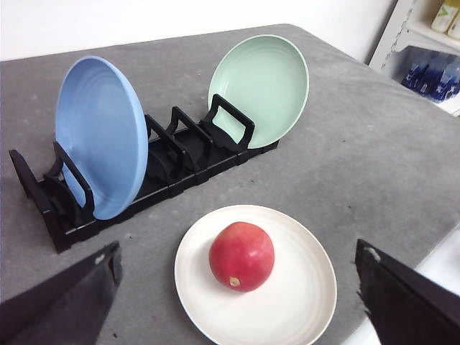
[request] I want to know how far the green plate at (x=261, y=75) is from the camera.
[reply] 60.1 centimeters
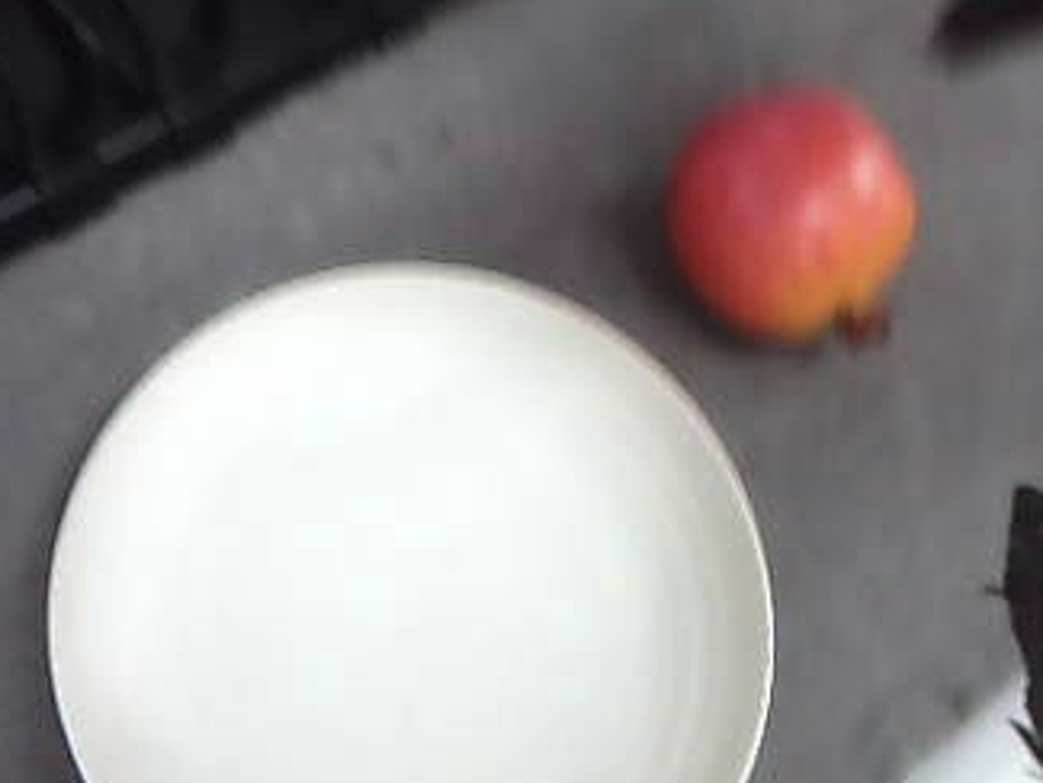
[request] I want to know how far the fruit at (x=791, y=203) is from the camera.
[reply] 46.1 centimeters
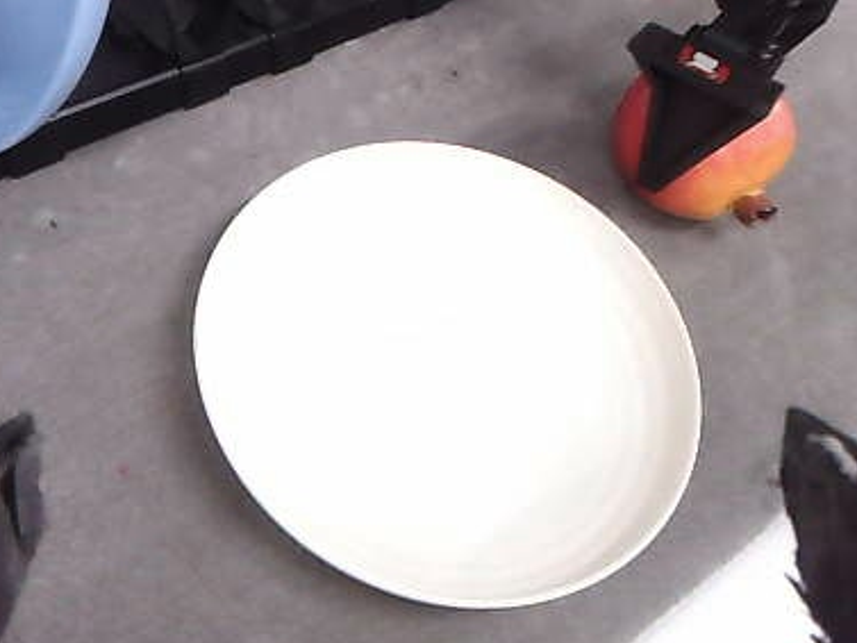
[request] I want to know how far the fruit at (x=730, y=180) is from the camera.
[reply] 47.7 centimeters
